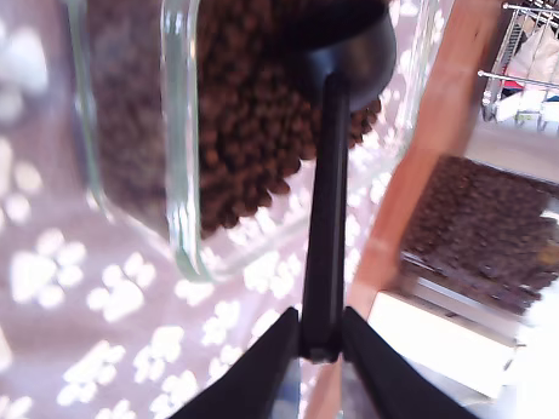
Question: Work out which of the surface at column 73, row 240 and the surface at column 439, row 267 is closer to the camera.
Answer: surface at column 73, row 240

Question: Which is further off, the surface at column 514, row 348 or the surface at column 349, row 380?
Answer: surface at column 514, row 348

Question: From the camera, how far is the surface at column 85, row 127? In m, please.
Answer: 0.205

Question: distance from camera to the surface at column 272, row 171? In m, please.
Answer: 0.246

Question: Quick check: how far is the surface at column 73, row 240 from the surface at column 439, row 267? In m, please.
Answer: 0.430

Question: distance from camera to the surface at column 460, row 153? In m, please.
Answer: 0.669

